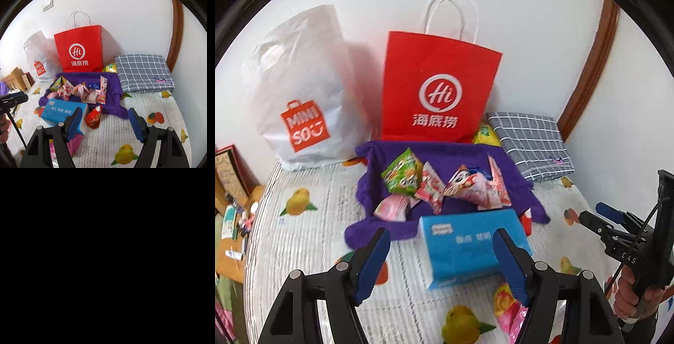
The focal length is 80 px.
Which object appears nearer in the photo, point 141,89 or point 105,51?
point 141,89

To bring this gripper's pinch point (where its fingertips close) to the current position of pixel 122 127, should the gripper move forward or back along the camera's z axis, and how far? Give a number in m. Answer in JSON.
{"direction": "forward", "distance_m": 0.097}

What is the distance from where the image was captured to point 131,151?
0.163 meters

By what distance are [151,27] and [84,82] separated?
481 mm

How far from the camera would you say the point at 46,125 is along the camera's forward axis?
0.217 m

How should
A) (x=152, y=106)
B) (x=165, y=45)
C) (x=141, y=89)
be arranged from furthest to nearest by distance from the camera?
(x=165, y=45), (x=141, y=89), (x=152, y=106)

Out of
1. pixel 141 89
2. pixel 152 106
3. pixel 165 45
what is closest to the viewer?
pixel 152 106

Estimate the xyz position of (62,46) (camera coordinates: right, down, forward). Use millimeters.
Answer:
(-207, -200, 312)

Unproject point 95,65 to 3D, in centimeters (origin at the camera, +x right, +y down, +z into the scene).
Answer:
(-4.9, -11.2, 38.3)

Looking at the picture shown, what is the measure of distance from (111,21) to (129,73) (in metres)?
0.299

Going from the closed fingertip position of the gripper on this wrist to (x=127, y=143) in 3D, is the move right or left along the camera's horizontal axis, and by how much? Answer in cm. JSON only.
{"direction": "right", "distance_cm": 6.4}

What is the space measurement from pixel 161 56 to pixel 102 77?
1.374 feet

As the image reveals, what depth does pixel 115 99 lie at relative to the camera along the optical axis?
0.925ft

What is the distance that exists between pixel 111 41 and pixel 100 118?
390 millimetres

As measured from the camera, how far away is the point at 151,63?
394mm

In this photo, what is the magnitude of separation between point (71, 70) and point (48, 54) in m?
0.172

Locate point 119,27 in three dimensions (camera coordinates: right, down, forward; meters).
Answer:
(0.078, -0.320, 0.330)

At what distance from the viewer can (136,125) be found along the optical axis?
77 millimetres

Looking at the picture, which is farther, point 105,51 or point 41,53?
point 105,51

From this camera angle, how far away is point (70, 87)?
330 millimetres

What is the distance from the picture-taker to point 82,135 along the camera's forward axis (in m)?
0.203

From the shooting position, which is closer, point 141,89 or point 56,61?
point 141,89

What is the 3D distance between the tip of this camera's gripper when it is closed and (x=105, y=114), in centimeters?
14.5

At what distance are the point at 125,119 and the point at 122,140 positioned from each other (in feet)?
0.247

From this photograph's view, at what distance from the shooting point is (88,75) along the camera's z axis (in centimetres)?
40.8

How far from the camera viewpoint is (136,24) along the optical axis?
0.997ft

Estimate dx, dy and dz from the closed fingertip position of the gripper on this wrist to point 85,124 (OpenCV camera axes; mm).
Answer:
(-61, 73, 86)
